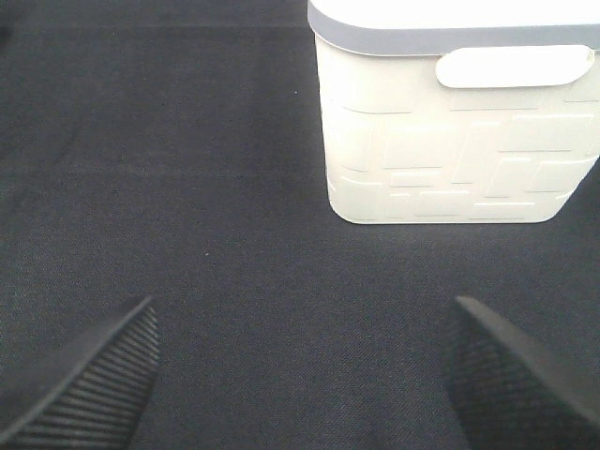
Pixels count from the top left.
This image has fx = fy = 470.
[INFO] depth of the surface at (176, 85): 58.6 centimeters
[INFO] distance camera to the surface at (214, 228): 44.4 centimeters
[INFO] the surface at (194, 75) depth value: 59.9 centimeters
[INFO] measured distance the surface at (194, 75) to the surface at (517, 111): 41.0 centimeters
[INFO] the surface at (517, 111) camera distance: 31.8 centimeters
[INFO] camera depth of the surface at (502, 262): 41.1 centimeters
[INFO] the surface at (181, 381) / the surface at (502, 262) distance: 28.3 centimeters
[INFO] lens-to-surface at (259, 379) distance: 35.3 centimeters
